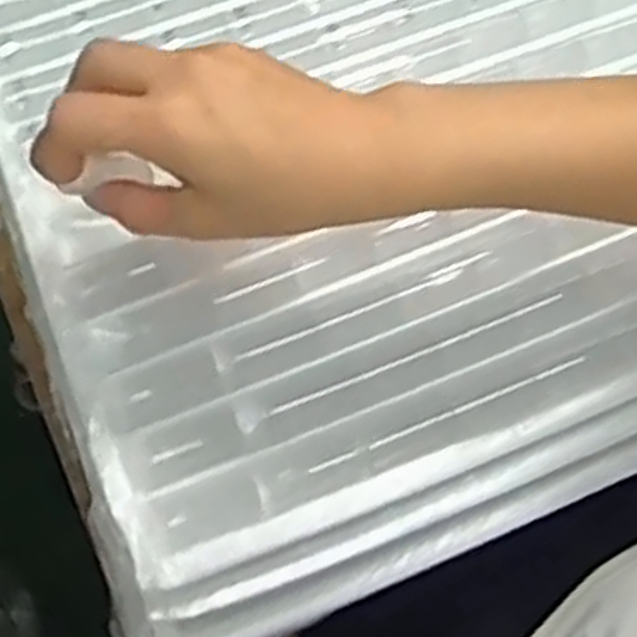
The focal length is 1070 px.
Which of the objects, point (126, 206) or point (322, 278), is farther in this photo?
point (322, 278)

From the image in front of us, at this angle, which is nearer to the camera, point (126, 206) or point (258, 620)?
point (126, 206)

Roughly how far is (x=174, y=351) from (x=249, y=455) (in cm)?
5.4

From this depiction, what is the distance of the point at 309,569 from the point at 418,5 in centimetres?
26.9

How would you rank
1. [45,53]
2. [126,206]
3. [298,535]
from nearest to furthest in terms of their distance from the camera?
[126,206]
[298,535]
[45,53]

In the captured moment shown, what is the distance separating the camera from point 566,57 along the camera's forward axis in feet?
1.675

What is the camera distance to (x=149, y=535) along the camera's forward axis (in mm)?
441

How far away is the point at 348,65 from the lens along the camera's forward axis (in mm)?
506

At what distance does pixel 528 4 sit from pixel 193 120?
0.235 m

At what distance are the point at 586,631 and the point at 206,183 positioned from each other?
25.3 cm

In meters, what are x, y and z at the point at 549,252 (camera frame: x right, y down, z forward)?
(0.102, -0.029, 0.470)

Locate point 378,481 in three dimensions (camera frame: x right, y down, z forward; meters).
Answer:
(0.025, 0.066, 0.456)

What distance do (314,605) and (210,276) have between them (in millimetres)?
147

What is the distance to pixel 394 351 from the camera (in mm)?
460

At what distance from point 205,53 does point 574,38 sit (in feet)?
0.737

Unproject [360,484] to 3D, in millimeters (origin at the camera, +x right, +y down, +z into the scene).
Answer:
(17, 67, 454)

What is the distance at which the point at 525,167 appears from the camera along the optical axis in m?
0.363

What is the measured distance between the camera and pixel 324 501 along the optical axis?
452mm

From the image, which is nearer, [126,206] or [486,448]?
[126,206]

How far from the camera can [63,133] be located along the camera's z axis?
0.369 m

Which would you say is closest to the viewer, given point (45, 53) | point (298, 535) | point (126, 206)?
point (126, 206)

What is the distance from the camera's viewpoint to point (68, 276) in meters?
0.476

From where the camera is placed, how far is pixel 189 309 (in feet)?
1.517
